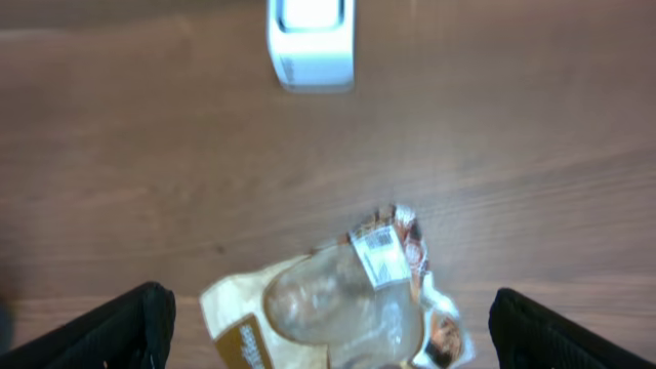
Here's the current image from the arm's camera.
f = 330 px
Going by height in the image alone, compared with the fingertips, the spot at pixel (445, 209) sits higher.
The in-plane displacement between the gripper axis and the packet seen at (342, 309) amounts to 12 mm right and 147 mm down.
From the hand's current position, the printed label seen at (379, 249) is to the right.
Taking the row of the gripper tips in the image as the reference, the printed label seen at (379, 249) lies above it.
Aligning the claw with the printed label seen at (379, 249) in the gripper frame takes 46 mm right and 111 mm down.
